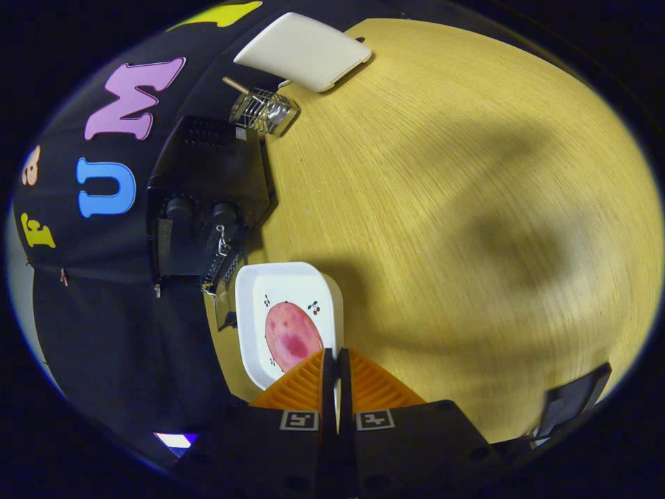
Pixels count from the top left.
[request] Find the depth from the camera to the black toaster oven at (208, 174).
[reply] 26.6 cm
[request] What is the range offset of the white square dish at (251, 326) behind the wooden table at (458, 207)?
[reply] 9.9 cm
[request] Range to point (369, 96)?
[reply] 20.0 cm
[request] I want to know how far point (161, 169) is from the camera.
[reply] 22.0 cm
